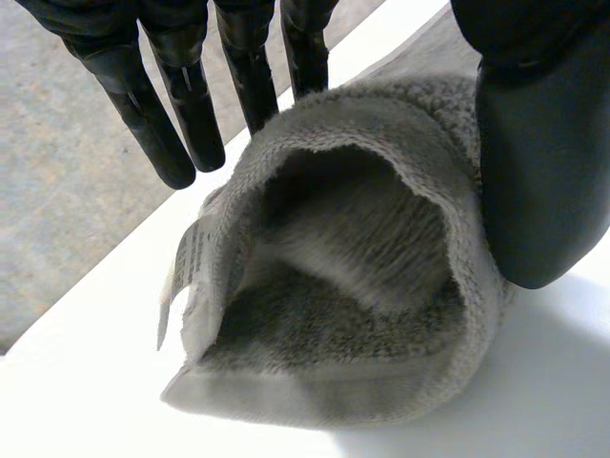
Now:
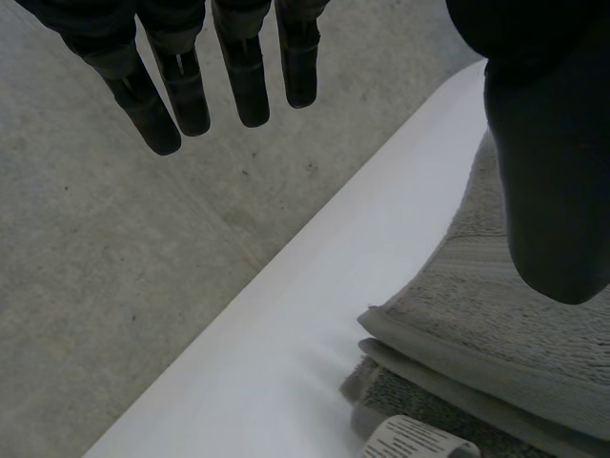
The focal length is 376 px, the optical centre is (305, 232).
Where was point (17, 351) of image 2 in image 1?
[7, 171]
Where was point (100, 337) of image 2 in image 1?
[91, 166]
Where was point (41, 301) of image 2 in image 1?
[25, 121]
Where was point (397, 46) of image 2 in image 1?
out of view
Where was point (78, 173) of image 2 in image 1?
out of view
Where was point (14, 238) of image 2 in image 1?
out of view
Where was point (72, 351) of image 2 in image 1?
[64, 178]
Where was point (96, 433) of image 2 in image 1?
[94, 259]
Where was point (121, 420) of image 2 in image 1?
[117, 249]
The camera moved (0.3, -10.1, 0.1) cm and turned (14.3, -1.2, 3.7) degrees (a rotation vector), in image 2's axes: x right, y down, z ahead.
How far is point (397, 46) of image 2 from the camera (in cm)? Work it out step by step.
In image 1: out of view, so can't triangulate
Depth by eye ≈ 84.1 cm
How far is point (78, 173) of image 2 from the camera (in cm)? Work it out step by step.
In image 1: out of view, so can't triangulate
Depth by eye ≈ 58.1 cm
